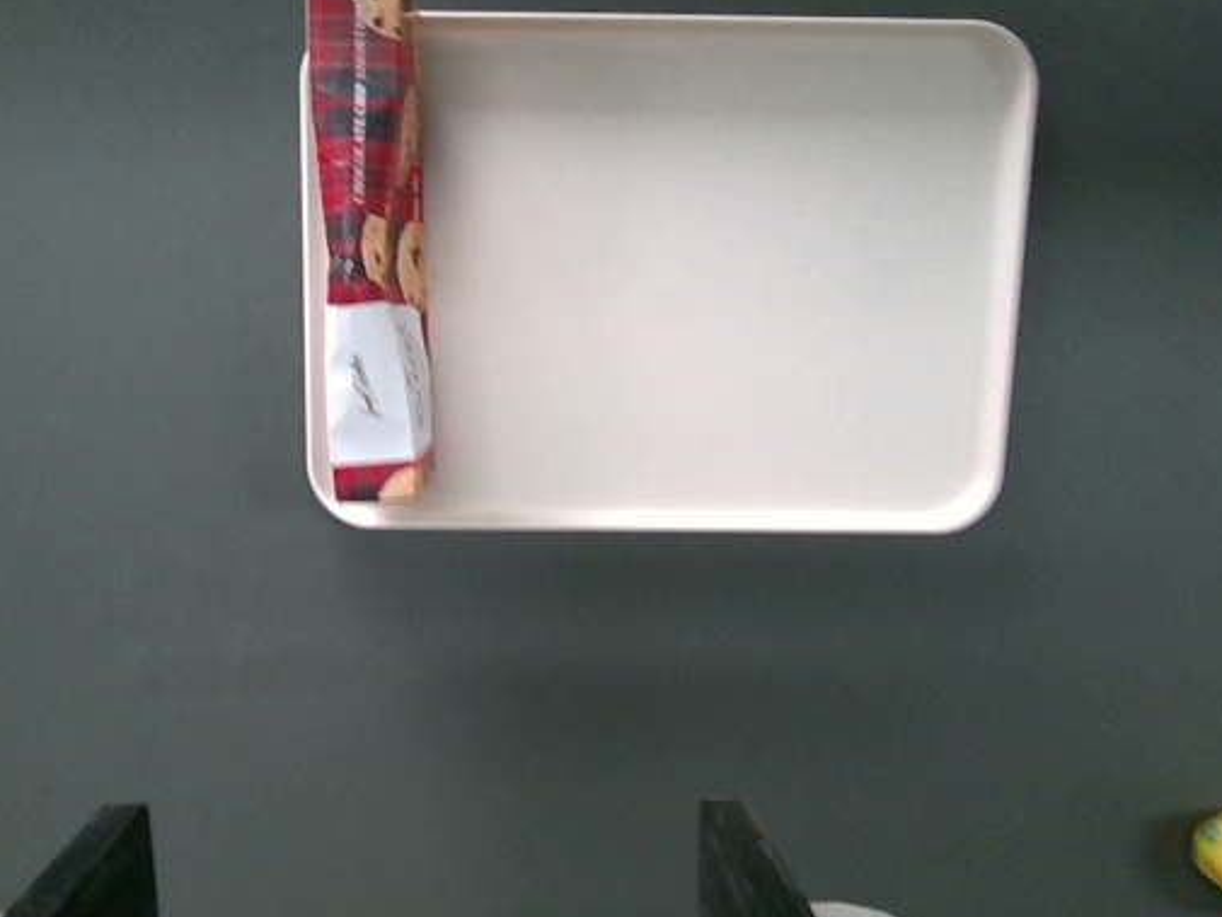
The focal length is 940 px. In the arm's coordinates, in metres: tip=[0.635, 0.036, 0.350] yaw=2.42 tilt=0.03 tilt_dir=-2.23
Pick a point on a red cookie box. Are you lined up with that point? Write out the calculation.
Red cookie box: pixel (373, 231)
Spot straight below the gripper: (463, 516)
Gap right in the picture ≈ -0.035 m
Gap up in the picture ≈ 0.137 m
Picture right, in the arm's axes = (cos(yaw), sin(yaw)) = (cos(2.42), sin(2.42)) = (-0.751, 0.661)
Picture up, in the arm's axes = (-sin(yaw), cos(yaw)) = (-0.661, -0.751)
Move = gap right × picture right + gap up × picture up = -0.035 × (-0.751, 0.661) + 0.137 × (-0.661, -0.751) = (-0.064, -0.126) m
New position = tip + move = (0.635, 0.036) + (-0.064, -0.126) = (0.571, -0.090) m
Length of the move = √((-0.064)² + (-0.126)²) = 0.141 m
Lined up (within 0.02 m)? 0.141 ≥ 0.02, so no
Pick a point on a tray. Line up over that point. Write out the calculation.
Tray: pixel (724, 274)
Spot straight below the gripper: (463, 516)
Gap right in the picture ≈ 0.137 m
Gap up in the picture ≈ 0.126 m
Picture right, in the arm's axes = (cos(yaw), sin(yaw)) = (cos(2.42), sin(2.42)) = (-0.751, 0.661)
Picture up, in the arm's axes = (-sin(yaw), cos(yaw)) = (-0.661, -0.751)
Move = gap right × picture right + gap up × picture up = 0.137 × (-0.751, 0.661) + 0.126 × (-0.661, -0.751) = (-0.186, -0.004) m
New position = tip + move = (0.635, 0.036) + (-0.186, -0.004) = (0.449, 0.032) m
Length of the move = √((-0.186)² + (-0.004)²) = 0.186 m
Lined up already (within 0.02 m)? 0.186 ≥ 0.02, so no
